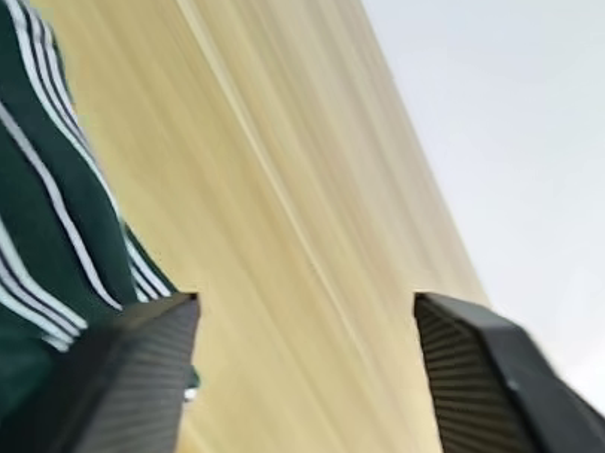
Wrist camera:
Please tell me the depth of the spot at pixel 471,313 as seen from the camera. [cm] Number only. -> 8.1
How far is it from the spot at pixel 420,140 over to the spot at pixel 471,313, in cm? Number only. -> 52.0
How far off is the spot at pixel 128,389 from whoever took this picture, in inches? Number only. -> 2.6
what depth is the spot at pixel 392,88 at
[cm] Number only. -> 53.7
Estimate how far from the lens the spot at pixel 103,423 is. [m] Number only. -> 0.059
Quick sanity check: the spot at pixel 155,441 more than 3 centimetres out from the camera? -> yes
